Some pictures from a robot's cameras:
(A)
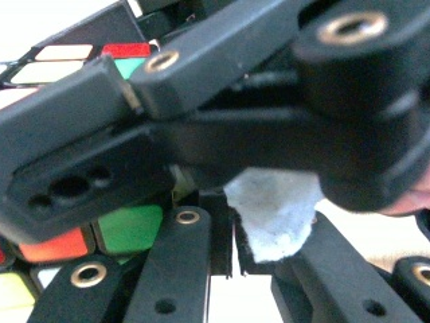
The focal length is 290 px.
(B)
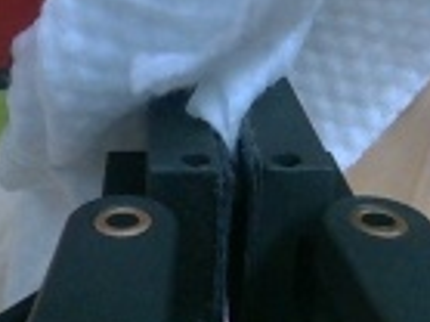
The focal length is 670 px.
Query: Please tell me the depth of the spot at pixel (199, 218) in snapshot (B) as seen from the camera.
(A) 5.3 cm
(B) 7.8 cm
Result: (B) 7.8 cm
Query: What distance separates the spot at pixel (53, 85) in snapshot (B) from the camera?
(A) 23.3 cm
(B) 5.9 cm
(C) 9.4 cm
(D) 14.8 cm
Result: (C) 9.4 cm
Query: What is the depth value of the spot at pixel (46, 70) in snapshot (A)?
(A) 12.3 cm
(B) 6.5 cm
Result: (B) 6.5 cm
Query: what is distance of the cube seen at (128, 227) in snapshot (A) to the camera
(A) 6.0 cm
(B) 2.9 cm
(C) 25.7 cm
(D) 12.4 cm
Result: (A) 6.0 cm
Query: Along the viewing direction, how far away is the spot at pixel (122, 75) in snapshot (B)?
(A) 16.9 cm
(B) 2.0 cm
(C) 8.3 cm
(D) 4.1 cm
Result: (C) 8.3 cm
